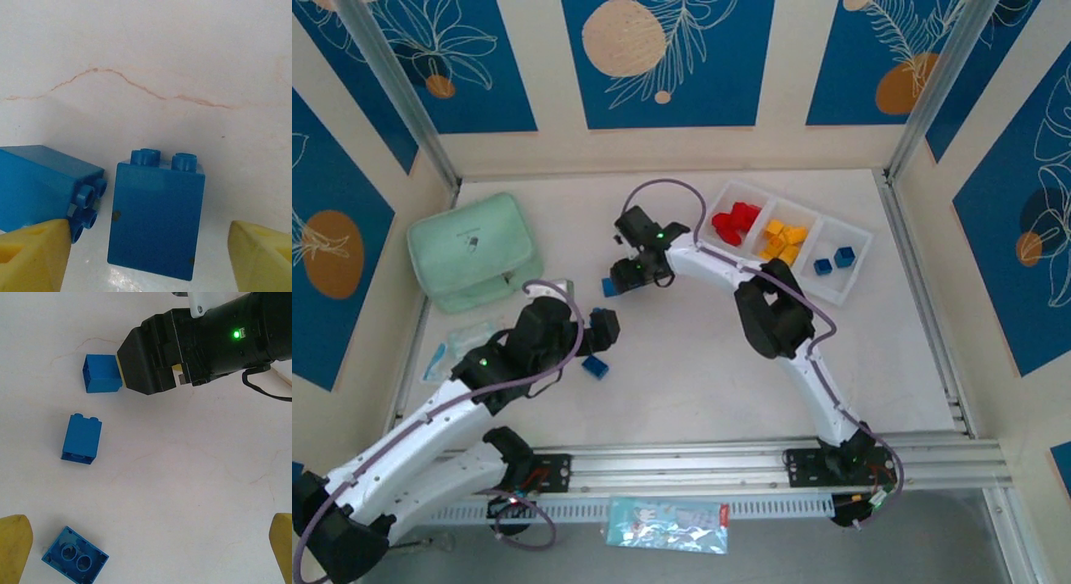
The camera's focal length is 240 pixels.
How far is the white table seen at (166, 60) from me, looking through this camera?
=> 11.3cm.
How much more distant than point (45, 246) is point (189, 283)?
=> 4.0cm.
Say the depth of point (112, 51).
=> 11.8cm.
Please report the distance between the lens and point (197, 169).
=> 9.0cm.
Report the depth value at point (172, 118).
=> 11.3cm.
